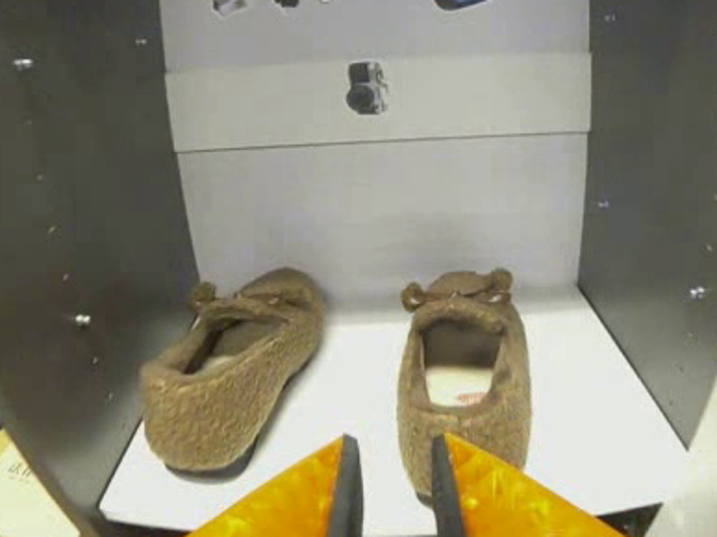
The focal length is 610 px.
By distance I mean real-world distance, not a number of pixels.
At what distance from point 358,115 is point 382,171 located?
0.054 m

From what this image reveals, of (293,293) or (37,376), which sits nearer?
(37,376)

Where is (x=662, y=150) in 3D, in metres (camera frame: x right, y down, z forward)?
(0.176, -0.074, 0.314)

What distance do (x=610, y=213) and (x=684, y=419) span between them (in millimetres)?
188

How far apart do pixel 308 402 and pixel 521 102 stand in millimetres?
299

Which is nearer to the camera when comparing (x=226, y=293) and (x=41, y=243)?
(x=41, y=243)

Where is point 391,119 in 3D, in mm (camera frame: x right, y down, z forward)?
(25, -131, 453)

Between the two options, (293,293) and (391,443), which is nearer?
(391,443)

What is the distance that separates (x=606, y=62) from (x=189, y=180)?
34.2cm

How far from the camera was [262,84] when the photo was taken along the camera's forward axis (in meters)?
0.443

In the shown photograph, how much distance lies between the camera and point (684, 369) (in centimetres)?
30.1

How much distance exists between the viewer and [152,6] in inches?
15.81

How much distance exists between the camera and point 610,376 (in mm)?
387

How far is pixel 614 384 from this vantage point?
0.378 meters

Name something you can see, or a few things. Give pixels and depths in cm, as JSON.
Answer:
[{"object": "cabinet", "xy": [2, 115], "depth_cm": 24.4}, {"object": "back panel", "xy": [373, 58], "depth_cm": 43.4}]

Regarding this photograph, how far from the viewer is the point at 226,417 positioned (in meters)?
0.309

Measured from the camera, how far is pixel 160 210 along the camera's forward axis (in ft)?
1.430

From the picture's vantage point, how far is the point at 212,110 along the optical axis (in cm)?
45.2
